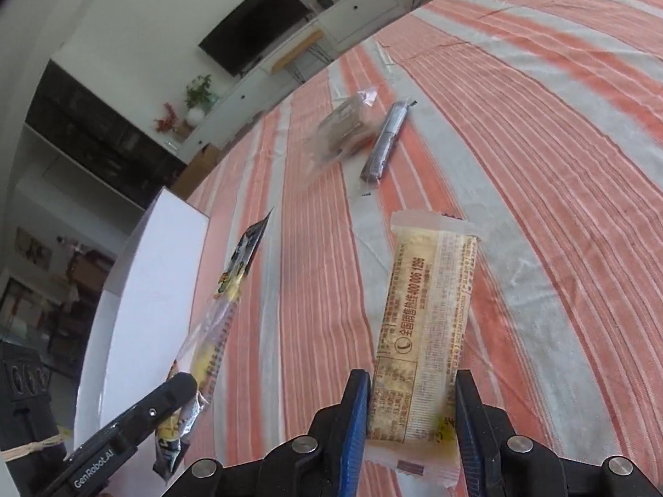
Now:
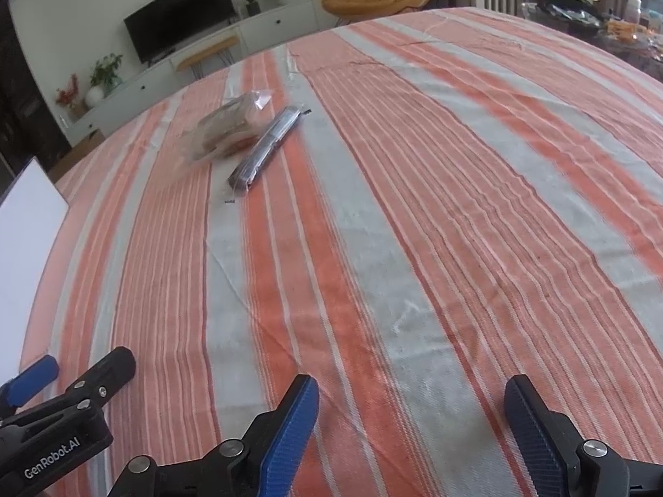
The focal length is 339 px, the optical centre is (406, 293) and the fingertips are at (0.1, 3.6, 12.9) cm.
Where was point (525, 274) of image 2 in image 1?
[613, 226]
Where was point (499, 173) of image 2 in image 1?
[588, 136]
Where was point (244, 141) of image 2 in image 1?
[364, 140]
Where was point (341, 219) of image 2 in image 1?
[462, 197]
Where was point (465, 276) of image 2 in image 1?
[565, 234]
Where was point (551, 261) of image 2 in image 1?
[636, 214]
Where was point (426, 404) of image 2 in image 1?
[537, 339]
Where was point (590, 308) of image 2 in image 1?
out of view
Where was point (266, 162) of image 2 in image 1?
[389, 156]
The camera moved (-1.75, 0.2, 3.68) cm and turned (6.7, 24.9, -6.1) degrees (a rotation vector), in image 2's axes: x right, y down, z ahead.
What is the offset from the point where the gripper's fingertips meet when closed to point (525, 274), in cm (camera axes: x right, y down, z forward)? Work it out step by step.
Same point in image 1: (613, 226)
Lens distortion: too large to triangulate
Depth by eye: about 14.6 cm
Right of the camera: about 5.3 cm
Down from the camera: about -0.9 cm
From the fingertips = (right, down, depth) - fingertips = (5.3, -0.9, 14.6) - (0.1, 3.6, 12.9) = (5.2, -4.5, 1.7) cm
Would the fingertips close on that exact spot? no
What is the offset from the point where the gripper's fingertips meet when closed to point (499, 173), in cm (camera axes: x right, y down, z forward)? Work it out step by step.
Same point in image 1: (588, 136)
Lens distortion: too large to triangulate
Depth by eye: about 18.7 cm
Right of the camera: about 5.5 cm
Down from the camera: about -7.1 cm
From the fingertips = (right, down, depth) - fingertips = (5.5, -7.1, 18.7) - (0.1, 3.6, 12.9) = (5.4, -10.7, 5.8) cm
Would the fingertips close on that exact spot? no
